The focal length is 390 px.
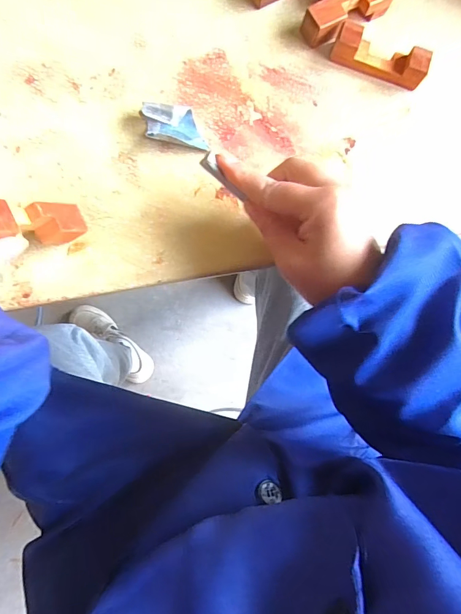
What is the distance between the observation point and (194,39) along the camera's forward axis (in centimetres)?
31.2

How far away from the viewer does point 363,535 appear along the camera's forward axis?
0.601 feet

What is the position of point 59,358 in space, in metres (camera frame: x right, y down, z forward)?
(-0.223, 0.067, 0.505)

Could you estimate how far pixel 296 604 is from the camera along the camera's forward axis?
17.2cm

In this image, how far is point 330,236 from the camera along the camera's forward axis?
22.1cm

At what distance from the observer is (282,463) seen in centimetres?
32.3

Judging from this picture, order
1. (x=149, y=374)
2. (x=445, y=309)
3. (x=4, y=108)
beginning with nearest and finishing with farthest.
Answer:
(x=445, y=309) < (x=4, y=108) < (x=149, y=374)

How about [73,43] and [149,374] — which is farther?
[149,374]

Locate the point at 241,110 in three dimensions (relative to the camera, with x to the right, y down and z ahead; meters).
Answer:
(0.009, -0.157, 0.309)

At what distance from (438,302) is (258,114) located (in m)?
0.200

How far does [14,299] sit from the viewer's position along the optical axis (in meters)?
0.273

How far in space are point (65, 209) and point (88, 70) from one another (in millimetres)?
129

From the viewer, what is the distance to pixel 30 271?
10.95 inches

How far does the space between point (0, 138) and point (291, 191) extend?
0.223 metres

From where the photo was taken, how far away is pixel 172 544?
0.227 meters

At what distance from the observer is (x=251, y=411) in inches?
16.87

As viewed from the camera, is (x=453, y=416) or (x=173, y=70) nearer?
(x=453, y=416)

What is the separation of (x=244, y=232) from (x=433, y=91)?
0.204 meters

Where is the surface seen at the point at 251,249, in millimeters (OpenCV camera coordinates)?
(16, -44, 294)

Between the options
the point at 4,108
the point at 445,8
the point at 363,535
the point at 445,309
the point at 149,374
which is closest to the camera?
the point at 363,535

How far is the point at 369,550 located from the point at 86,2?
0.418 metres

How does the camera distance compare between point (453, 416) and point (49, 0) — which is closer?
point (453, 416)

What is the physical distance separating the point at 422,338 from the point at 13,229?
0.243 m
